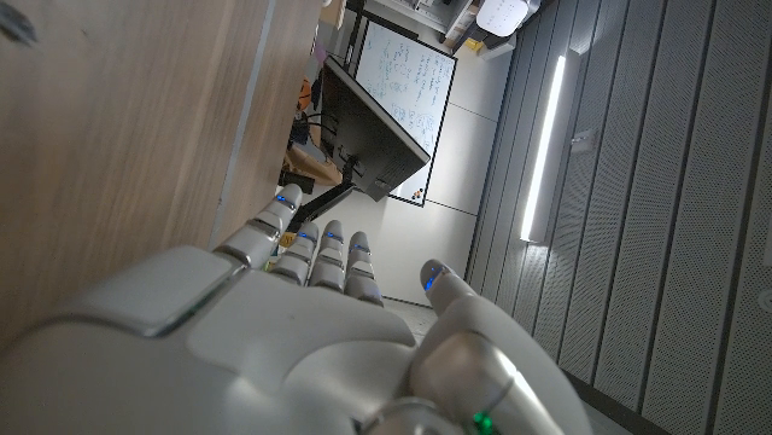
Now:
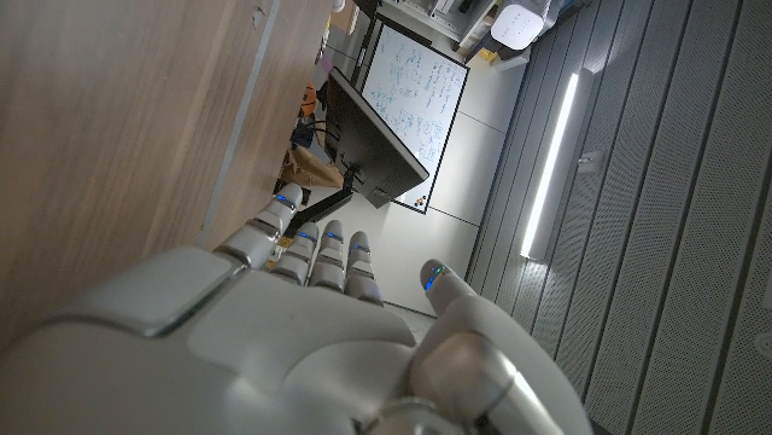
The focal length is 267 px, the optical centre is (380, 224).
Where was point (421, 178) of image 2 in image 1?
[423, 162]
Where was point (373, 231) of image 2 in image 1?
[372, 228]
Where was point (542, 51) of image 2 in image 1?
[527, 38]
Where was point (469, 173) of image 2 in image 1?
[463, 163]
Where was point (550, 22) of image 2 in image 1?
[534, 7]
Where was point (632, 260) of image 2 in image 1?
[631, 234]
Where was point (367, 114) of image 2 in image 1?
[365, 102]
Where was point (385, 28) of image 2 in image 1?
[371, 24]
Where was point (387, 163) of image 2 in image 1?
[386, 152]
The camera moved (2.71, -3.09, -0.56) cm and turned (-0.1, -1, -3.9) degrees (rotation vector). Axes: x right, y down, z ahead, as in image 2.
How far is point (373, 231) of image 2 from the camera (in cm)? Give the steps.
In image 1: (372, 228)
Lens distortion: small
With the camera's turn undone = (372, 228) rotated by (0.1, 1, 3.9) degrees = (376, 227)
Shift in y = 227 - 231 = -4 px, too small to triangulate
Depth ≈ 236.9 cm
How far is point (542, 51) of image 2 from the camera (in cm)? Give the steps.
In image 1: (527, 38)
Lens distortion: small, but non-square pixels can throw off triangulation
Depth ≈ 246.3 cm
